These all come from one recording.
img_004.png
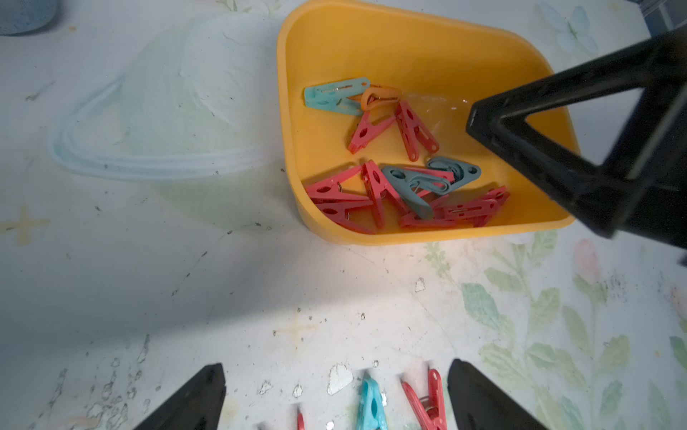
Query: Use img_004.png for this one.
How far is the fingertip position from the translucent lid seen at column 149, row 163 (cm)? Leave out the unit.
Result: 19
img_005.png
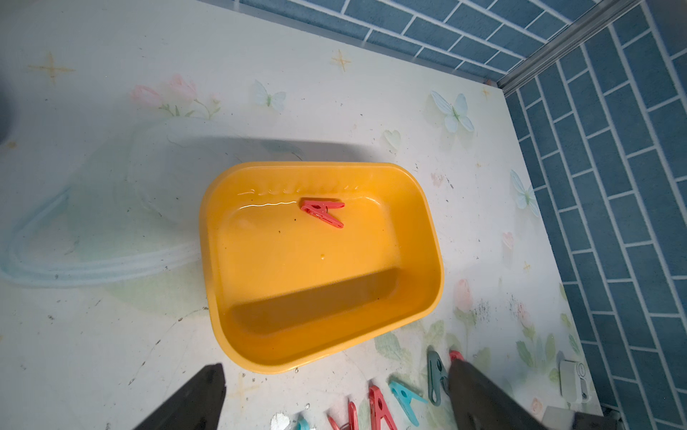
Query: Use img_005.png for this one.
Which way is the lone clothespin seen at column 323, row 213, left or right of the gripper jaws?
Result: left
